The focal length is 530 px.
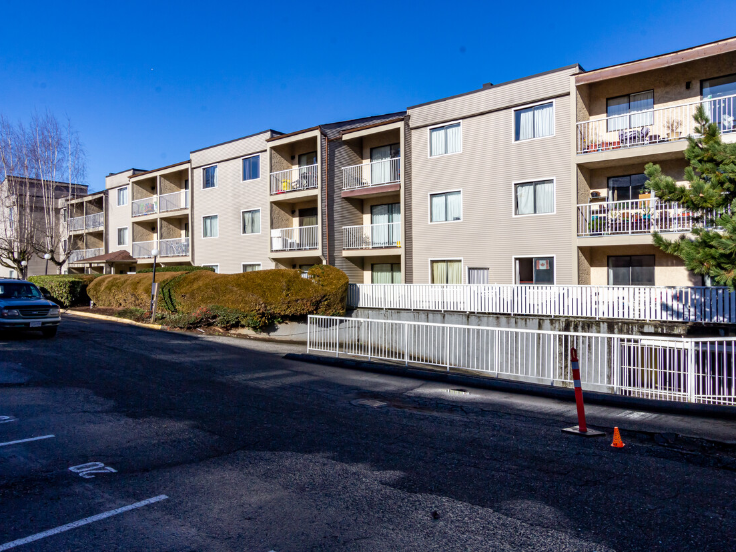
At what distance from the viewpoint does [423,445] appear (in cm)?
665

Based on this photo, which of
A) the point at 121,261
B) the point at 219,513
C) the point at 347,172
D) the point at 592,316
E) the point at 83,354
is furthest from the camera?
the point at 121,261

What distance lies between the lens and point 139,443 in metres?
6.63

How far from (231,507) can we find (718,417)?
7383mm

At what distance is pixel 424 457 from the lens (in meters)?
6.17

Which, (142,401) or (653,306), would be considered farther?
(653,306)

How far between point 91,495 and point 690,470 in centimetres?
612

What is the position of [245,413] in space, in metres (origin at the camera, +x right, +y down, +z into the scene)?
(-1.90, 2.14, 8.24)

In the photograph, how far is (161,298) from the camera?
23.7 metres

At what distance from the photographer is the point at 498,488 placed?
17.1 ft

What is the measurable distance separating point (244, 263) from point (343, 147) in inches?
350

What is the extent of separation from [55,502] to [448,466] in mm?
3877

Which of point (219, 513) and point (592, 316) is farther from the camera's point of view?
point (592, 316)

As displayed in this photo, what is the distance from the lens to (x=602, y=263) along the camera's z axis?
20.1 m

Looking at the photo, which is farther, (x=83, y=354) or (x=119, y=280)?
(x=119, y=280)

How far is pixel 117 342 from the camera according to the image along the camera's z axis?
1658cm

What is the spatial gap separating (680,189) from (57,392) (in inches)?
507

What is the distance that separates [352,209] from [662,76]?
14416 mm

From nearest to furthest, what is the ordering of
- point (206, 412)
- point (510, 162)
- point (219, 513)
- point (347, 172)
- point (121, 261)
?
point (219, 513), point (206, 412), point (510, 162), point (347, 172), point (121, 261)

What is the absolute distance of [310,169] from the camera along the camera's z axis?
88.2 feet

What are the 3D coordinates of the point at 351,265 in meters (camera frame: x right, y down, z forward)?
(-0.82, -0.55, 26.96)

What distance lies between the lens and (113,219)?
40842 millimetres

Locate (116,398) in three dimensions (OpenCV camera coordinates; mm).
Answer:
(-4374, 2132, 9170)
